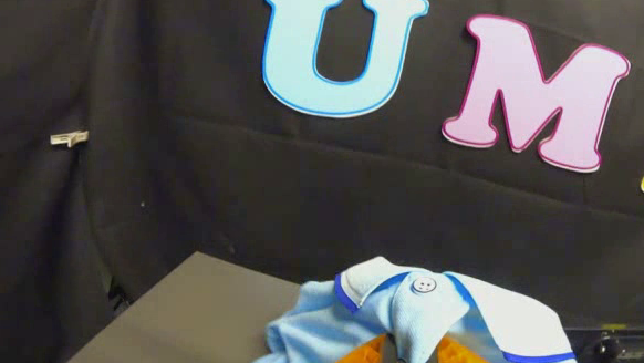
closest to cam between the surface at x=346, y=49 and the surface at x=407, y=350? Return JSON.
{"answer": "surface at x=407, y=350"}
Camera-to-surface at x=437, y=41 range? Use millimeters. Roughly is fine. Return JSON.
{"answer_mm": 641}
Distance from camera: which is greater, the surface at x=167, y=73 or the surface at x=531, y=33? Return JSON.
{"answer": "surface at x=167, y=73"}
